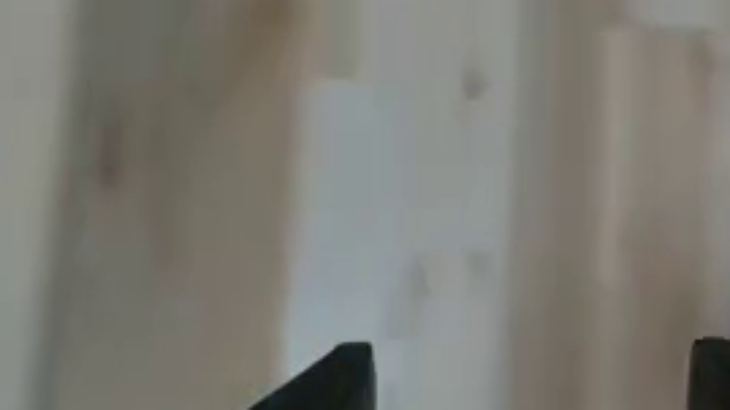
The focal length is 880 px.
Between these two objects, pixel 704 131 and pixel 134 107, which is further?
pixel 134 107

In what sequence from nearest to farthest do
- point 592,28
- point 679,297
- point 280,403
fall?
1. point 280,403
2. point 679,297
3. point 592,28

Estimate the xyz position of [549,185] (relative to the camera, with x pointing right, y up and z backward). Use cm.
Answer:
(7.7, 0.8, -36.2)

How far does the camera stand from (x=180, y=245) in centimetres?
37.9

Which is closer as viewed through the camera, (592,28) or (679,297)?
(679,297)

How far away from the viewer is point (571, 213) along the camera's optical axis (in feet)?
1.178

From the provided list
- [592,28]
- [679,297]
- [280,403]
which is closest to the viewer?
[280,403]

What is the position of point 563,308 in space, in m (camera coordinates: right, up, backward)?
(0.081, -0.042, -0.353)

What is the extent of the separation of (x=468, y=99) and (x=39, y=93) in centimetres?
18.7

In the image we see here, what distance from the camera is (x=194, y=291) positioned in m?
0.375

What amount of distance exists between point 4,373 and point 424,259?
0.598 feet

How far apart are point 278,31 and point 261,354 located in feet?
0.454

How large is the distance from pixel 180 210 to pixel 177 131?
34 millimetres

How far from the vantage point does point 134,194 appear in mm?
386

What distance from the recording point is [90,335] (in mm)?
378

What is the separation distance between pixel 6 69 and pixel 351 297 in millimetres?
183

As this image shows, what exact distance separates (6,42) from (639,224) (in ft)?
0.937

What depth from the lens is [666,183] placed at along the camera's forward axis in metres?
0.355

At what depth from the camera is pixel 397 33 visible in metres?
0.381

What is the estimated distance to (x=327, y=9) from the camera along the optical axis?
0.387m

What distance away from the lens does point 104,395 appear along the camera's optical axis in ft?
1.224

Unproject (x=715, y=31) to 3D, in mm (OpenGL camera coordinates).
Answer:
(149, 74, -363)
